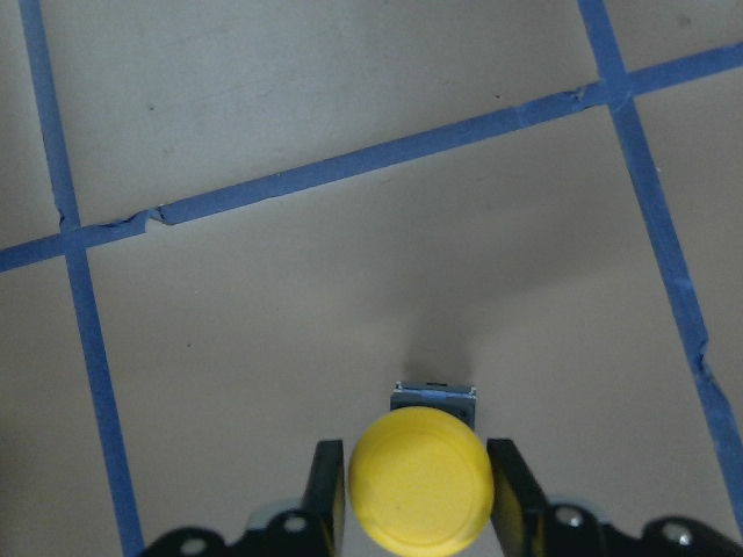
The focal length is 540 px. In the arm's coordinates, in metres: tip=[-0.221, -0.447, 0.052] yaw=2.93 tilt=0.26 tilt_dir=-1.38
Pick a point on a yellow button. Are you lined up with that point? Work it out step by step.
Yellow button: pixel (419, 472)
Spot straight below the gripper: (413, 472)
Gap right in the image ≈ 0.002 m
Gap up in the image ≈ 0.004 m
Image right, in the arm's axes = (cos(yaw), sin(yaw)) = (cos(2.93), sin(2.93)) = (-0.978, 0.210)
Image up, in the arm's axes = (-sin(yaw), cos(yaw)) = (-0.210, -0.978)
Move = gap right · image right + gap up · image up = 0.002 · (-0.978, 0.210) + 0.004 · (-0.210, -0.978) = (-0.003, -0.003) m
Goal = tip + move = (-0.221, -0.447) + (-0.003, -0.003) = (-0.224, -0.450) m
Length of the move = √((-0.003)² + (-0.003)²) = 0.004 m
Lined up (within 0.02 m)? 0.004 < 0.02, so yes
